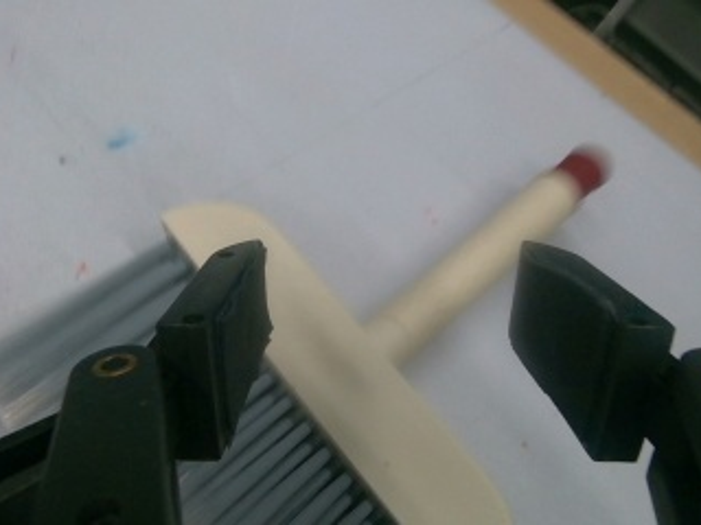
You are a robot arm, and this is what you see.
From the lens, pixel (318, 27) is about 267 millimetres away.
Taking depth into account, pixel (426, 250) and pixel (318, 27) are 148 millimetres apart.
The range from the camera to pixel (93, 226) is 176 millimetres.
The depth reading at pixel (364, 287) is 195 millimetres.
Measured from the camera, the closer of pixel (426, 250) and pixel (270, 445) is pixel (270, 445).
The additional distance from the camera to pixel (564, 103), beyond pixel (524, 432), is 112 millimetres.
